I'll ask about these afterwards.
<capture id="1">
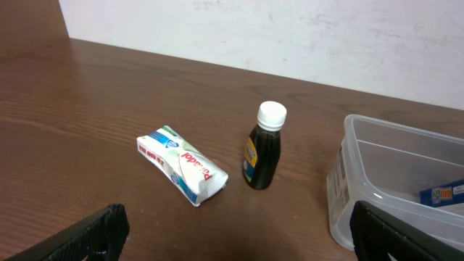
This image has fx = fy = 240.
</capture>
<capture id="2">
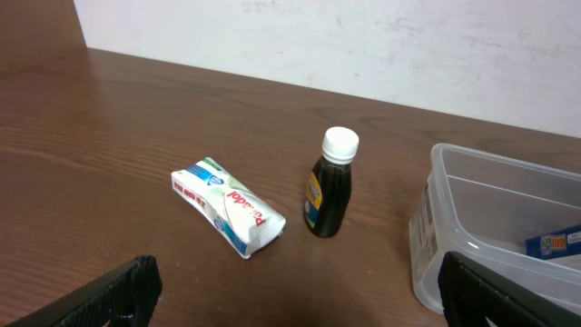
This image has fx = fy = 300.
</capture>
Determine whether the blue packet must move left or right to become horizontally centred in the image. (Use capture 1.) Left.
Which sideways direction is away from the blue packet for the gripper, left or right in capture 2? Left.
